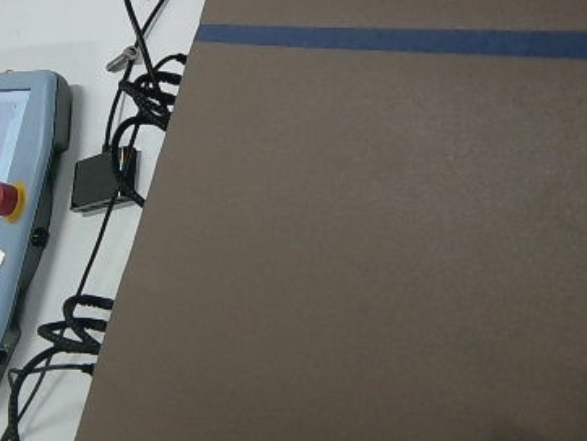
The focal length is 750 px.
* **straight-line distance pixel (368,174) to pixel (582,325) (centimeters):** 10.2
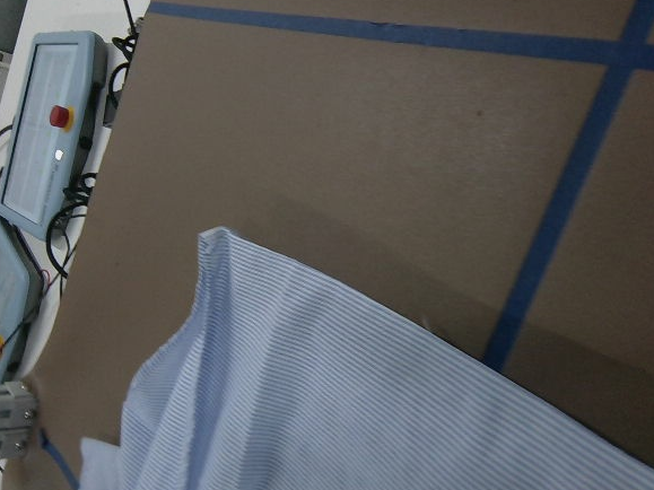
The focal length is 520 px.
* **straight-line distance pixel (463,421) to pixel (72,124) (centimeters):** 66.8
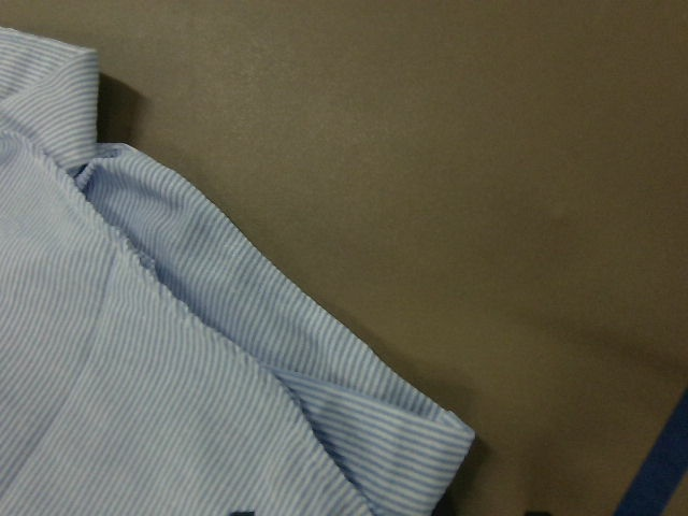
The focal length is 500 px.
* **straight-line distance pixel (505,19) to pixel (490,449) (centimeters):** 14.5
